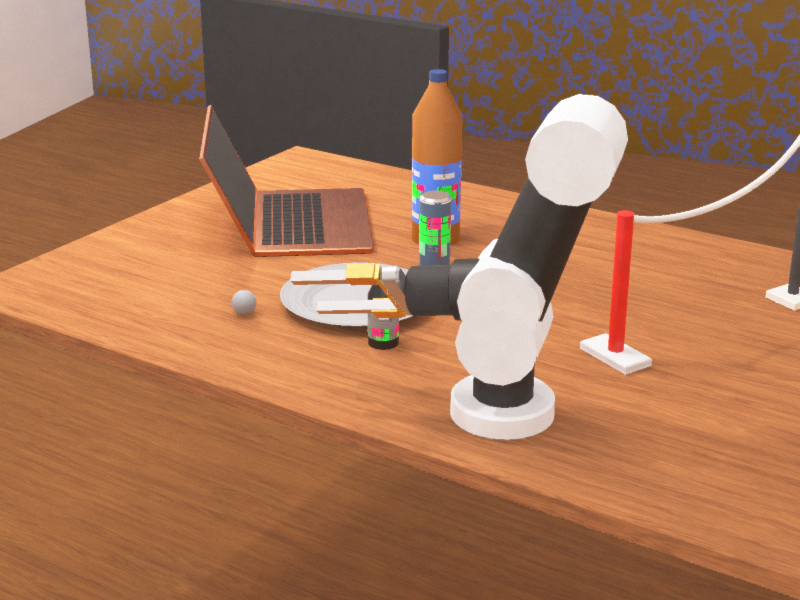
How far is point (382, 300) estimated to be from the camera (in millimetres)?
1886

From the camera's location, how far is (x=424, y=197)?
2275mm

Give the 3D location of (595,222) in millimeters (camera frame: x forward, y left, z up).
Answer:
(2542, -368, 146)

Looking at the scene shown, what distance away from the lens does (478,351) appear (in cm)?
176.9

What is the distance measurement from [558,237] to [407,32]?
2142mm

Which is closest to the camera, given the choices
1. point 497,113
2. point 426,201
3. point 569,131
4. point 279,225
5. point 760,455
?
point 569,131

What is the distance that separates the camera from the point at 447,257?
2.316 meters

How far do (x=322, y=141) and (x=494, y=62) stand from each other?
5.392ft

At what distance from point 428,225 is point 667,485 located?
2.434 feet

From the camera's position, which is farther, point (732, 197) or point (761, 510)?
point (732, 197)

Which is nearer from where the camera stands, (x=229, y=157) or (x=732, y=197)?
(x=732, y=197)

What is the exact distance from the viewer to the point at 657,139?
211.13 inches

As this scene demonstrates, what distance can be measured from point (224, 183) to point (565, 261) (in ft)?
2.751

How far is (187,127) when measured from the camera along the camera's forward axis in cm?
573.6

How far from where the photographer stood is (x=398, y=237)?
247.1cm

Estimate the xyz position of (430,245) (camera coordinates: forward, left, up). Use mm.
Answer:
(2297, -52, 93)

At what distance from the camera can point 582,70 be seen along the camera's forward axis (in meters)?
5.358

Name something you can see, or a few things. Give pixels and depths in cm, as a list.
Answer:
- bottle (437,150): 235.2 cm
- laptop (284,210): 256.2 cm
